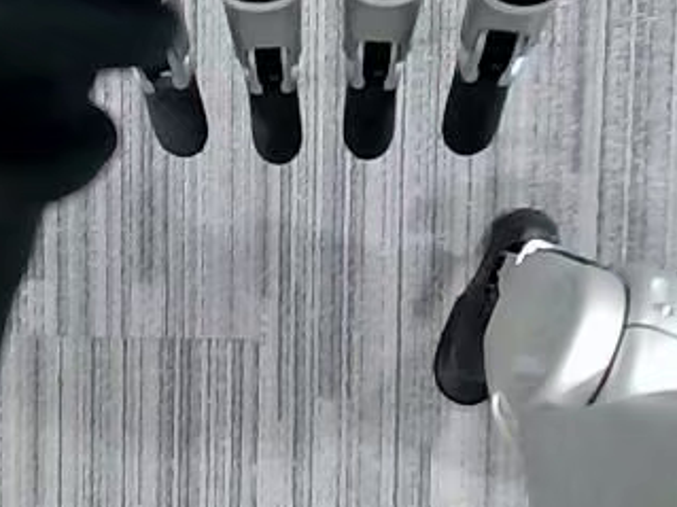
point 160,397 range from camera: 59 centimetres
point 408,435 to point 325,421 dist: 7 centimetres
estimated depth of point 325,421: 59 centimetres
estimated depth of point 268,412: 59 centimetres
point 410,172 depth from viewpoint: 59 centimetres
